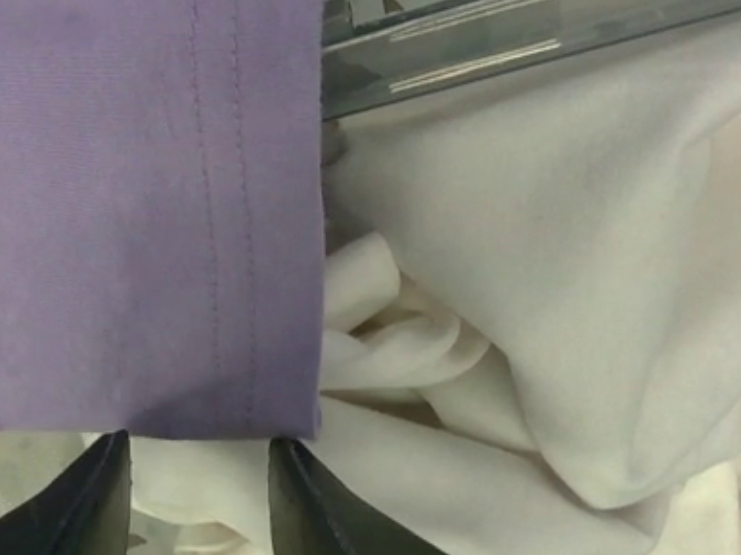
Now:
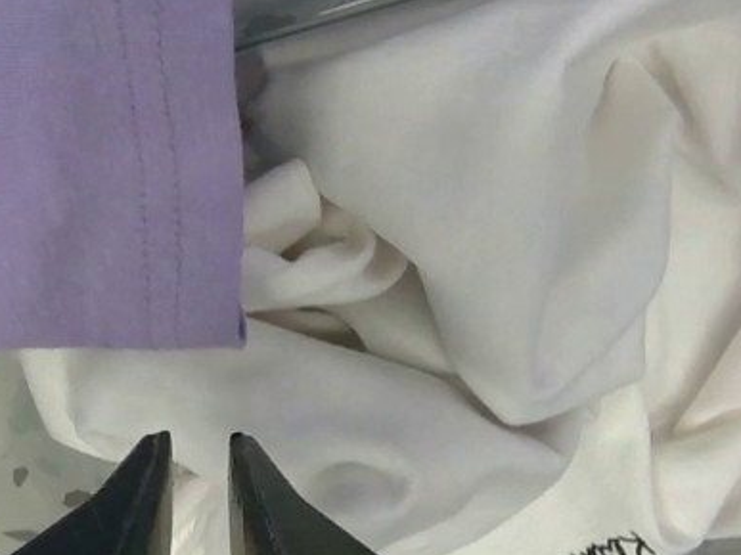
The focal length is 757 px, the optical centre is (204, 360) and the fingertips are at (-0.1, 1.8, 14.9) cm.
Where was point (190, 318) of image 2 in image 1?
[263, 405]
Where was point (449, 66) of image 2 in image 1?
[548, 143]
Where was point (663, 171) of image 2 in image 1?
out of view
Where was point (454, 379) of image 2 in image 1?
[537, 458]
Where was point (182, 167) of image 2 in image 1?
[259, 256]
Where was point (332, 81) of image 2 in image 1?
[417, 155]
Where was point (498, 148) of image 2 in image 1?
[603, 231]
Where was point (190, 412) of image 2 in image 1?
[254, 490]
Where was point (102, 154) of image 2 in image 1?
[172, 242]
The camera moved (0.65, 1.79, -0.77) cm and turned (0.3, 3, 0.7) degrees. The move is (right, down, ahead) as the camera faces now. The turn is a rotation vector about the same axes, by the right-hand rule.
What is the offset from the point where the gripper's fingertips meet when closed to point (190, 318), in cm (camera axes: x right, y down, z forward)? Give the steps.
In image 1: (263, 405)
Lens distortion: small
With the camera's turn undone = (263, 405) rotated by (-0.3, -3, -0.7) degrees = (224, 408)
Disparity in y = 408 − 318 = 90 px
Pixels from centre = 408 − 360 = 48 px
Depth = (focal length × move down − pixels from centre × move ahead) / disparity = (757 × 1.79 − 48 × (-0.77)) / 90 = (1355.03 − (-36.96)) / 90 = 1391.99 / 90 = 15.5 cm
Right of the camera = (x − centre x) × depth / focal length = (190 − 204) × 15.5 / 757 = -0.3 cm
Down from the camera = (y − centre y) × depth / focal length = (318 − 360) × 15.5 / 757 = -0.9 cm
From the fingertips = (right, down, depth) − fingertips = (-0.3, -0.9, 15.5) − (-0.1, 1.8, 14.9) = (-0.2, -2.7, 0.6) cm
Between the fingers? no
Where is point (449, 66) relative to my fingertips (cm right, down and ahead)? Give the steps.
In image 1: (548, 143)
Lens distortion: small
With the camera's turn undone = (548, 143) rotated by (-0.3, -3, -0.7) degrees = (498, 148)
Disparity in y = 148 − 66 = 82 px
Pixels from centre = 148 − 360 = -212 px
Depth = (focal length × move down − pixels from centre × move ahead) / disparity = (757 × 1.79 − (-212) × (-0.77)) / 82 = (1355.03 − 163.24) / 82 = 1191.79 / 82 = 14.5 cm
Right of the camera = (x − centre x) × depth / focal length = (449 − 204) × 14.5 / 757 = 4.7 cm
Down from the camera = (y − centre y) × depth / focal length = (66 − 360) × 14.5 / 757 = -5.6 cm
From the fingertips = (right, down, depth) − fingertips = (4.7, -5.6, 14.5) − (-0.1, 1.8, 14.9) = (4.8, -7.4, -0.4) cm
Between the fingers? no
